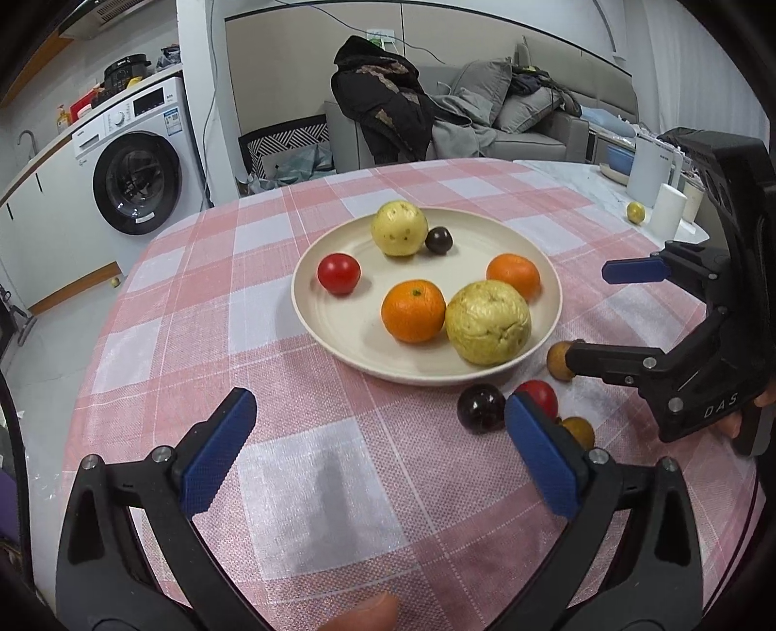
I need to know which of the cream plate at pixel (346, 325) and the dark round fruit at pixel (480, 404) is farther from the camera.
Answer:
Probably the cream plate.
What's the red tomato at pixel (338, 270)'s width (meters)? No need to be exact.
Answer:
Maybe 0.03 m.
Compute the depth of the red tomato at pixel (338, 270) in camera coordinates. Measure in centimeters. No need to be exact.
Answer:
Maybe 21 cm.
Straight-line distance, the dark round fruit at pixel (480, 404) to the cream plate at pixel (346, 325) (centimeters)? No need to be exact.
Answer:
11 cm
